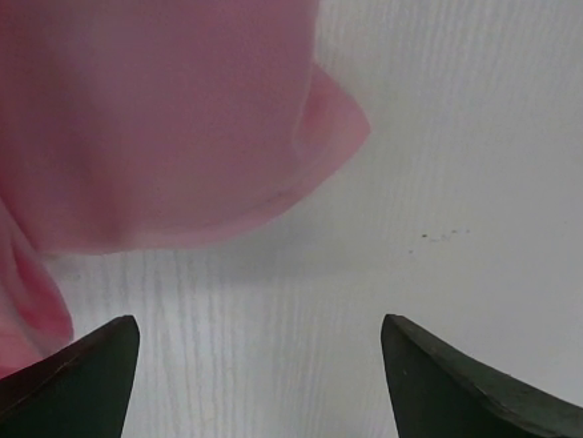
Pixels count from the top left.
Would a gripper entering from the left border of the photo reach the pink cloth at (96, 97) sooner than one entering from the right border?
Yes.
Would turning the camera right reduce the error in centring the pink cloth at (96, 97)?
No.
